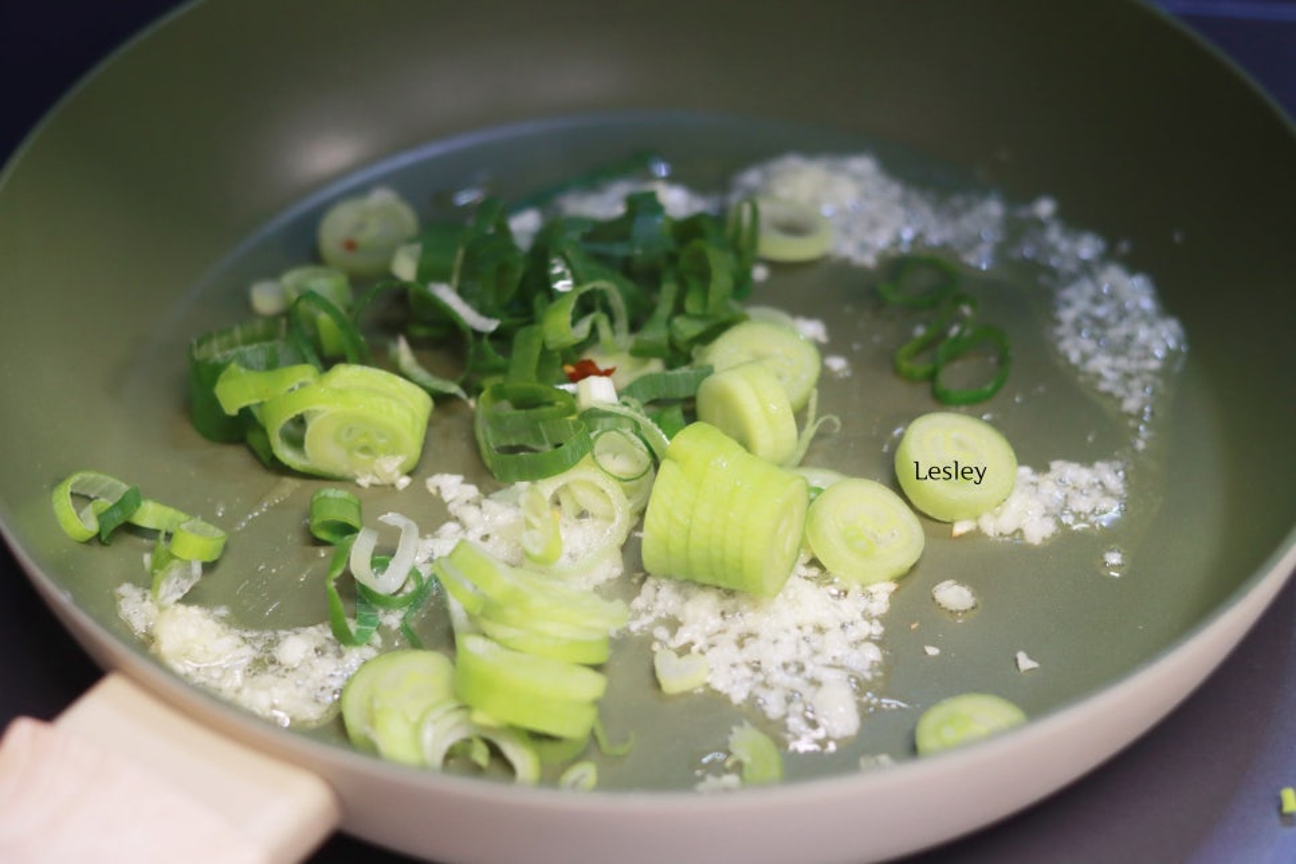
The point at x=215, y=252 is at a depth of 434 millimetres.
Looking through the camera, the sliced green onion at x=349, y=424 is about 380 millimetres away.
The depth of the point at x=597, y=404 is 380 millimetres.
From the viewpoint of this photo, the point at x=1202, y=165 is 425 millimetres away.
The point at x=519, y=179 appears at a camera distance of 455 millimetres.
